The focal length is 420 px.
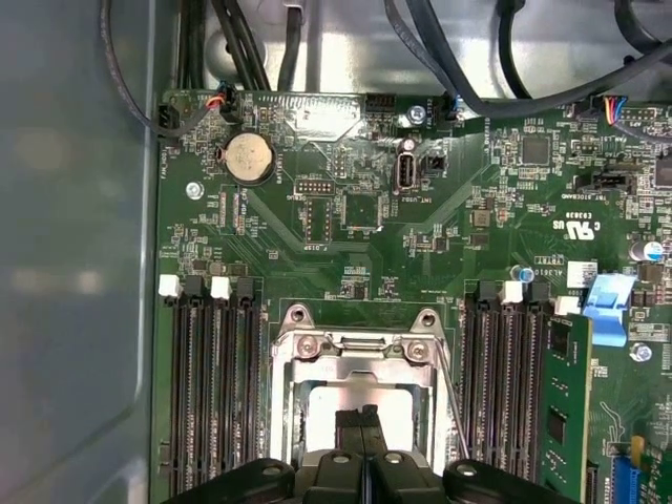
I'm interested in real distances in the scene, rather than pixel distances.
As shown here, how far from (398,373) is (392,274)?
4.1cm

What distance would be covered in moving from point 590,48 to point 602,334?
131 millimetres

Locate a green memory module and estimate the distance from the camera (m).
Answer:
(568, 411), 0.155 m

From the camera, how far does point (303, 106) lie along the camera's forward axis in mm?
179

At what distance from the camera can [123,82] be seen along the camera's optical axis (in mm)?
144

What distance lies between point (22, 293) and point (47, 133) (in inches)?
1.76

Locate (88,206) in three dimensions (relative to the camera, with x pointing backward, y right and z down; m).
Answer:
(-0.135, -0.080, -0.016)

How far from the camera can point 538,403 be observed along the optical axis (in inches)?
6.85

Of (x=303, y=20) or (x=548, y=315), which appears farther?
(x=303, y=20)

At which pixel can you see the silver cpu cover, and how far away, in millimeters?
[362,352], 173 millimeters

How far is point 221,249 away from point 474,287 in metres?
0.110

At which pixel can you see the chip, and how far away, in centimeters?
(345, 404), 17.0 centimeters

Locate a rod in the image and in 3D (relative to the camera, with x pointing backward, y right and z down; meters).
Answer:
(454, 408), at (-0.175, 0.051, 0.064)

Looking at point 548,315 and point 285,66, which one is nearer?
point 548,315

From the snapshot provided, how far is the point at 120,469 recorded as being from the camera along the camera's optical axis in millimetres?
161

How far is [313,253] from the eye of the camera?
0.179 metres

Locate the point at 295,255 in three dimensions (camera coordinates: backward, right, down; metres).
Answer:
(-0.179, -0.016, 0.000)

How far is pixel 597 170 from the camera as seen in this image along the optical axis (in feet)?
0.578

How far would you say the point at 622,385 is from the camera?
0.586 ft

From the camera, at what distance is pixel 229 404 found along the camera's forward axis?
177 millimetres
